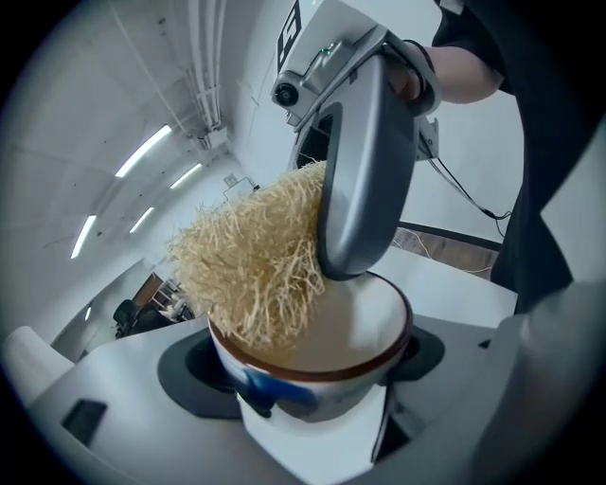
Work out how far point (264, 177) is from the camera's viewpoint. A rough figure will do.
388 centimetres
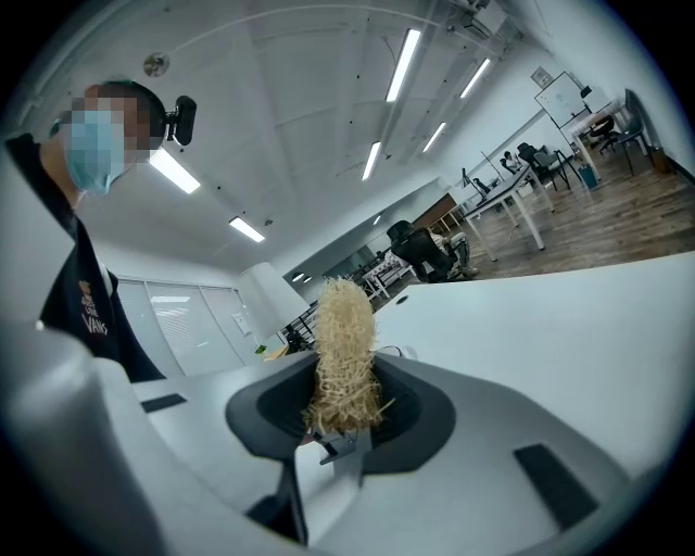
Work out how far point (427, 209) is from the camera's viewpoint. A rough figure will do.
575 centimetres
